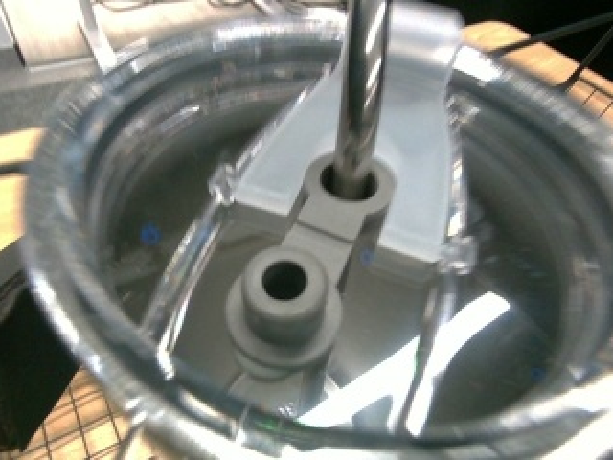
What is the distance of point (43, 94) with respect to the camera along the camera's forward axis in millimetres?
1313

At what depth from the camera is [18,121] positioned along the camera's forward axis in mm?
1224

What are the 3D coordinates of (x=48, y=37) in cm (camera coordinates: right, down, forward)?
(-96.0, -71.7, 150.6)

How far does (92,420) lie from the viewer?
0.178 meters

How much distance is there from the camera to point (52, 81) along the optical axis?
1.359 meters

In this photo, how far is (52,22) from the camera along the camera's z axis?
1579mm

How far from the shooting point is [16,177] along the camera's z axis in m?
0.267

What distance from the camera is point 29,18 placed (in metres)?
1.574

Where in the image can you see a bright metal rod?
(364, 87)

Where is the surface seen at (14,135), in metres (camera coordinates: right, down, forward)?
(-0.211, -0.069, 0.291)

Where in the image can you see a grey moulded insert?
(347, 238)

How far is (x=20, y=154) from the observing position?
0.920ft
